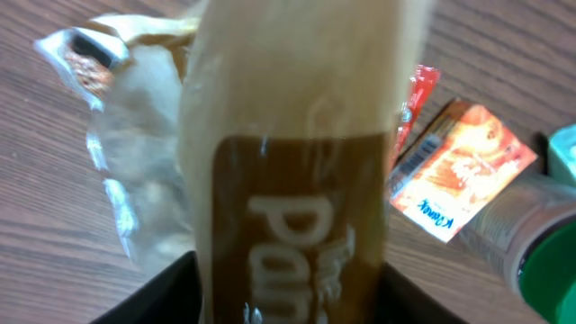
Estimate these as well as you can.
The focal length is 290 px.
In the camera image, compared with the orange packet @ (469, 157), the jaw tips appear lower.
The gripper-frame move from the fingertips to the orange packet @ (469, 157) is 4 in right, 0 in up and 3 in forward.
